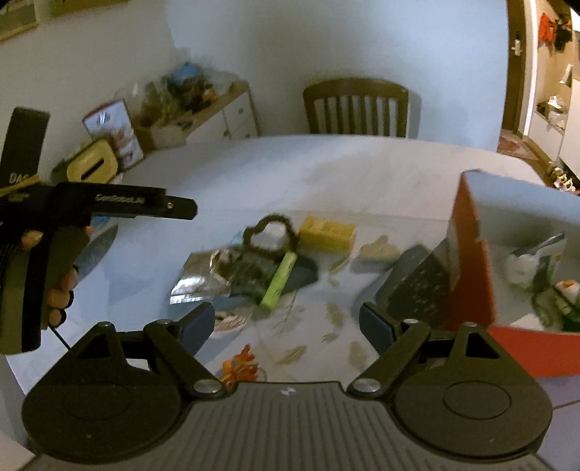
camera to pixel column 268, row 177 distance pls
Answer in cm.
53.0 cm from the camera.

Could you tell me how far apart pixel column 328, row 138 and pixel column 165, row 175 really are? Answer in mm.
I get 424 mm.

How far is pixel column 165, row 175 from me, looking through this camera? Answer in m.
0.641 m or so.

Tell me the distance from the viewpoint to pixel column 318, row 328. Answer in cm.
Close to 28.6 cm.

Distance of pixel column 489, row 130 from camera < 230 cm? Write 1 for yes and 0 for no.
1

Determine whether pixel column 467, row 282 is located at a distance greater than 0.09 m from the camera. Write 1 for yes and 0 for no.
1

